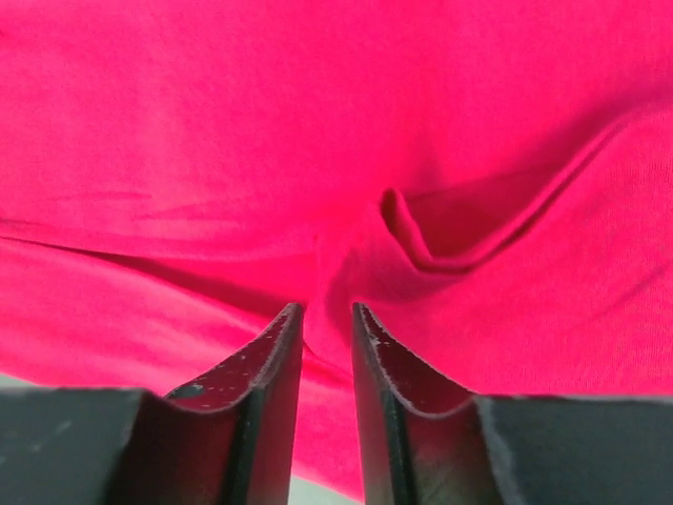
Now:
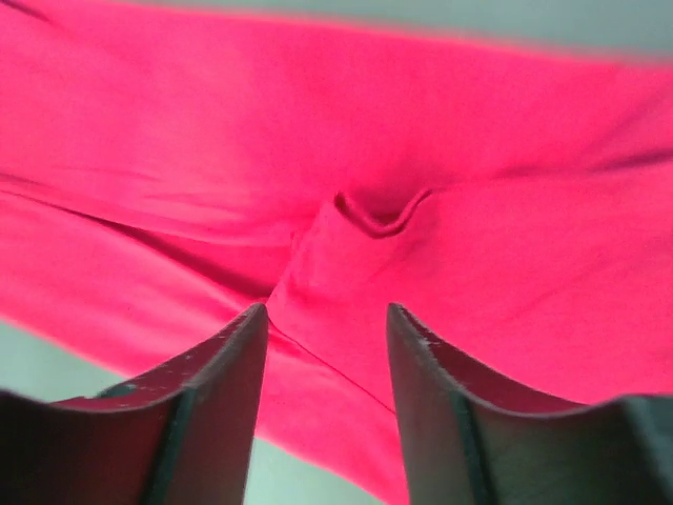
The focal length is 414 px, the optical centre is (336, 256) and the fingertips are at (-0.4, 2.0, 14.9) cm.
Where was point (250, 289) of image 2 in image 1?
[273, 310]
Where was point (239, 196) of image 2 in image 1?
[244, 200]
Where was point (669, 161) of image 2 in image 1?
out of view
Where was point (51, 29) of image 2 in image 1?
[1, 42]
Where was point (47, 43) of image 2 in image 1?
[0, 59]
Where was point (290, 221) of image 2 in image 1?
[311, 221]
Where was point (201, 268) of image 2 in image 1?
[215, 293]
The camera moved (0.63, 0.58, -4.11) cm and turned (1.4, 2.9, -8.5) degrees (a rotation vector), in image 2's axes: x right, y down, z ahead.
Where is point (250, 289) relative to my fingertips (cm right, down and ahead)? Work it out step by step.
Same point in image 1: (273, 310)
Lens distortion: small
Corrected for the turn = (273, 310) rotated by (-1.4, -2.9, 8.5) degrees = (243, 309)
Parallax in y = 309 - 289 = 20 px
Pixels from centre = 309 - 256 = 53 px
Depth = (focal length · move down - pixels from centre · move ahead) / parallax = (414 · 0.58 - 53 · (-4.11)) / 20 = (240.12 - (-217.83)) / 20 = 457.95 / 20 = 22.9 cm
Right of the camera = (x - centre x) · depth / focal length = (250 - 336) · 22.9 / 414 = -4.8 cm
Down from the camera = (y - centre y) · depth / focal length = (289 - 256) · 22.9 / 414 = 1.8 cm
Offset = (right, down, depth) - fingertips = (-4.8, 1.8, 22.9) - (-0.4, 2.0, 14.9) = (-4.4, -0.2, 8.0) cm
Would closing now pinch that exact spot? no
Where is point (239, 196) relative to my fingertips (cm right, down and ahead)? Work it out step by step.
Same point in image 1: (244, 200)
Lens distortion: small
Corrected for the turn = (244, 200) rotated by (-1.4, -2.9, 8.5) degrees = (231, 195)
Parallax in x = 231 - 239 = -8 px, too small to triangulate
Depth ≈ 22.3 cm
Right of the camera = (x - centre x) · depth / focal length = (239 - 336) · 22.3 / 414 = -5.2 cm
Down from the camera = (y - centre y) · depth / focal length = (196 - 256) · 22.3 / 414 = -3.2 cm
Offset = (right, down, depth) - fingertips = (-5.2, -3.2, 22.3) - (-0.4, 2.0, 14.9) = (-4.8, -5.2, 7.4) cm
Would closing now pinch that exact spot? no
